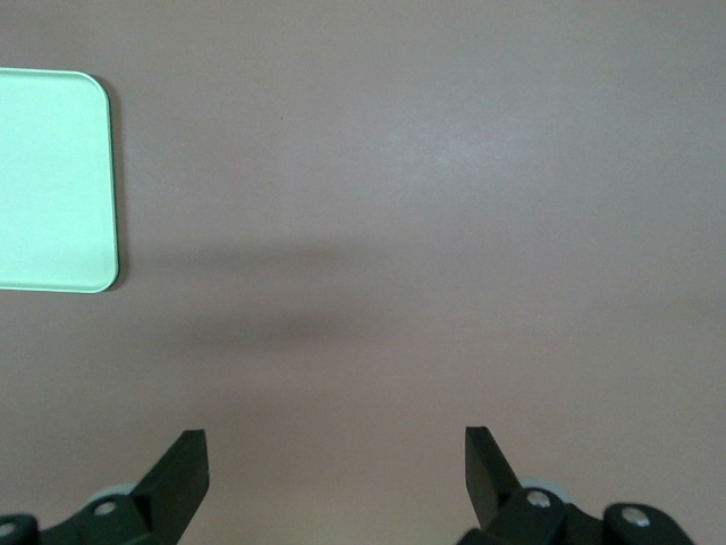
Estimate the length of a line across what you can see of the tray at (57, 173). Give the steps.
Physical size ≈ 26.8 cm
Opposite edges: (58, 72), (58, 291)
Size in the image = 291 − 72 = 219 px
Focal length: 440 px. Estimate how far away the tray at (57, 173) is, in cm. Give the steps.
Distance from the camera = focal length × physical size / size in the image = 440 × 26.8 / 219 = 53.8 cm
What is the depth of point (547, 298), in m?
0.560
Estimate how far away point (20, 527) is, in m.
0.096
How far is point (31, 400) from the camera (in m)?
0.599
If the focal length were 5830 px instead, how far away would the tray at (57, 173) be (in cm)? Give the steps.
Distance from the camera = focal length × physical size / size in the image = 5830 × 26.8 / 219 = 713.4 cm
